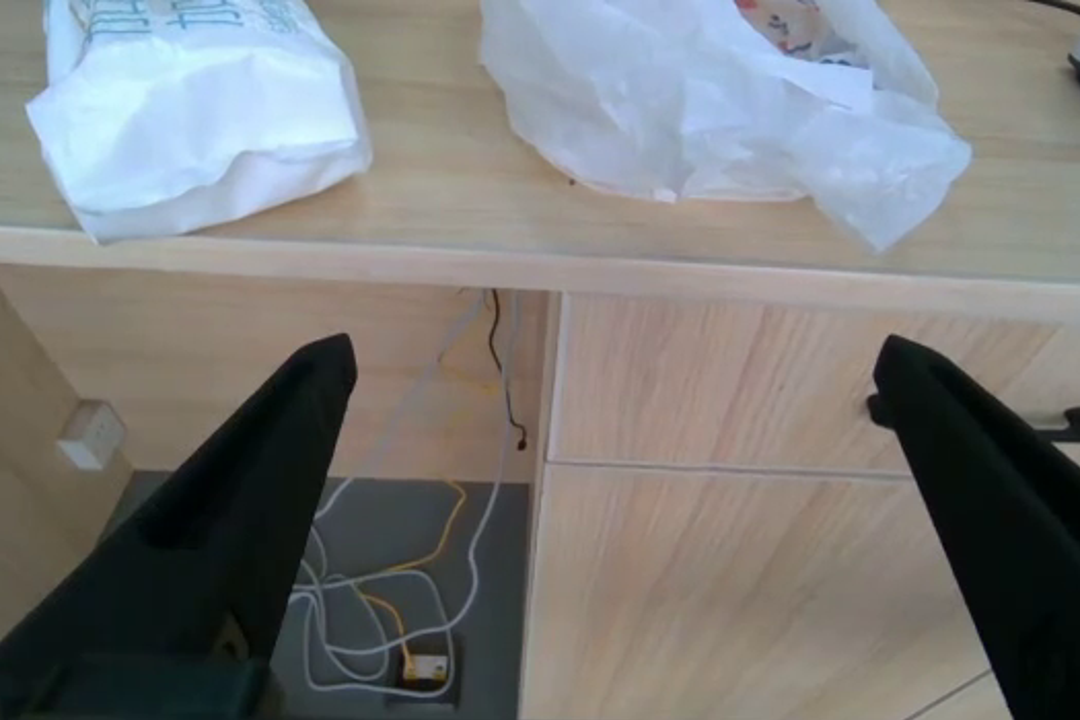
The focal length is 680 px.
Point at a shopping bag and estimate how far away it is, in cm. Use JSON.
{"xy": [714, 103], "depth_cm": 22.9}
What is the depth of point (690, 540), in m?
0.447
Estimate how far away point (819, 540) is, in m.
0.448
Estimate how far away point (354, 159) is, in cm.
27.9
